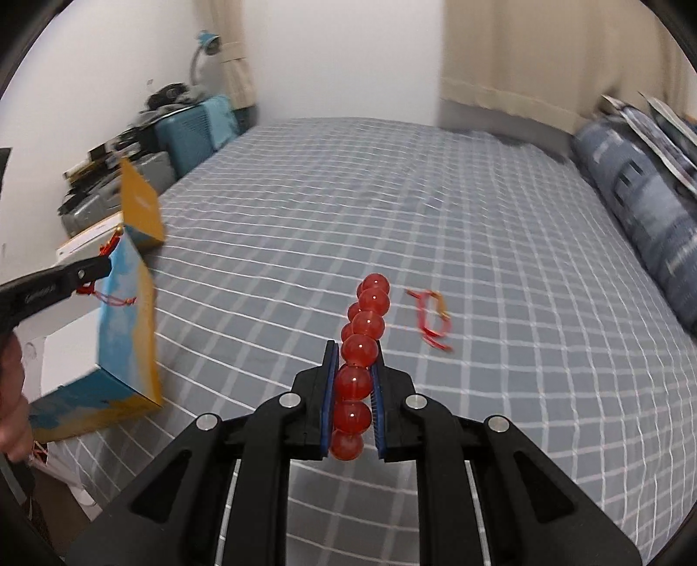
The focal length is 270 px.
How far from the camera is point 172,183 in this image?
777mm

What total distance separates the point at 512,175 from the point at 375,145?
459 mm

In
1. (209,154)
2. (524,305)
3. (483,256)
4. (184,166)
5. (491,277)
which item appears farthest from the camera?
(209,154)

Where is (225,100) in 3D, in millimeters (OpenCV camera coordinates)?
(-566, -795, 858)

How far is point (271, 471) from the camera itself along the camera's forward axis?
47 mm

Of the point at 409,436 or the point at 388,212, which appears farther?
the point at 388,212

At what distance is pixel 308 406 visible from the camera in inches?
2.92

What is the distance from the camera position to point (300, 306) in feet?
1.131

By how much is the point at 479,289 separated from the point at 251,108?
1.285m

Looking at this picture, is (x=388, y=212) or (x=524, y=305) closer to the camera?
(x=524, y=305)

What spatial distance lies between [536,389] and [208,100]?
135.1cm

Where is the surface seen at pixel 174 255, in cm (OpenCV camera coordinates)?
(-35.8, -5.6, 43.9)

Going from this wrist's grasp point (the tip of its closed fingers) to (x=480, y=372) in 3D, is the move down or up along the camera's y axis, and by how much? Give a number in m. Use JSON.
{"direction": "down", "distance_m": 0.062}

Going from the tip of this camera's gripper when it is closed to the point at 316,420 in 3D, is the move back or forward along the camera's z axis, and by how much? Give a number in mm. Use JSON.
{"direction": "back", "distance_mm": 61}

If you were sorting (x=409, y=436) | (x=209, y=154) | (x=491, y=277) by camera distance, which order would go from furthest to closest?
1. (x=209, y=154)
2. (x=491, y=277)
3. (x=409, y=436)

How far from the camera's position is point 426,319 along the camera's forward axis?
1.071 ft

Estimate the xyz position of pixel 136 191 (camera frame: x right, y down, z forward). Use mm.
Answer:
(-383, -162, 331)

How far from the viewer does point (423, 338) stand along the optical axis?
304 millimetres

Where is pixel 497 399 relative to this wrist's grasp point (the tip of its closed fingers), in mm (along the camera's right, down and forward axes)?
(150, 87, 110)

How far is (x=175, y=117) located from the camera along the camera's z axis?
2.236ft

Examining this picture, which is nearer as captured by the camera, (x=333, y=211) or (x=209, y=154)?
(x=333, y=211)

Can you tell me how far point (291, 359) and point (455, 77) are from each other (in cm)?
99.5

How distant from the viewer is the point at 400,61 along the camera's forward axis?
75.7 cm

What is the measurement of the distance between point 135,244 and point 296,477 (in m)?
0.468

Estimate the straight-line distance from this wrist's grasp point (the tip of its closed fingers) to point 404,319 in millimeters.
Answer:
208

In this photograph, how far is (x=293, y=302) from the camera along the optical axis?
35.0 cm

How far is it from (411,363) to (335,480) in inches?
5.83
